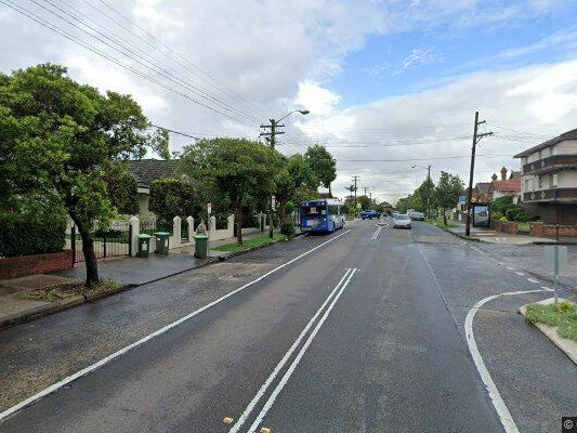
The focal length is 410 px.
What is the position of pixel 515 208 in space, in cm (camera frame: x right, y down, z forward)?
(2774, -99, 5131)

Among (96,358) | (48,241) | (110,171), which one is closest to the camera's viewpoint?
(96,358)

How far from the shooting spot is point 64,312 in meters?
9.23

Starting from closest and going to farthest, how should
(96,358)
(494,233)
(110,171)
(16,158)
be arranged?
1. (96,358)
2. (16,158)
3. (110,171)
4. (494,233)

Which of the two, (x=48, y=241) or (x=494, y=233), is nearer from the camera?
(x=48, y=241)

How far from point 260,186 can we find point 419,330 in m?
16.1

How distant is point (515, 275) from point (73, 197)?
14785 mm

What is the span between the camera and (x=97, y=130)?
10.8 m

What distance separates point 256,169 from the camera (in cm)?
2147

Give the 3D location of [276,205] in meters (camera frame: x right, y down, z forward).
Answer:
(-1.14, -1.06, 38.11)

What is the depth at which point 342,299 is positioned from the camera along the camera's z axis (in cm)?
1055

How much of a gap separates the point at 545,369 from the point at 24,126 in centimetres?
1048

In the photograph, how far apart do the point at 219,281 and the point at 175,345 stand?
6.01 m

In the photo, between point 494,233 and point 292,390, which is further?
point 494,233

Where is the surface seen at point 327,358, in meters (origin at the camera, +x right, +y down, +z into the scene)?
(0.61, 2.24, 6.45)

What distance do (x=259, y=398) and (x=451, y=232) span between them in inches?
1485

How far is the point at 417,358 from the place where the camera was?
6.55 m

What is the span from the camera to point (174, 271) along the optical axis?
14834mm

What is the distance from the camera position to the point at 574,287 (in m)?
12.9

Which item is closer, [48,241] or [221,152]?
[48,241]

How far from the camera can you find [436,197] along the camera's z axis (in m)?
65.4

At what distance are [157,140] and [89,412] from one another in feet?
29.0

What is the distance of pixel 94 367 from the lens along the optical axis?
5.94 m
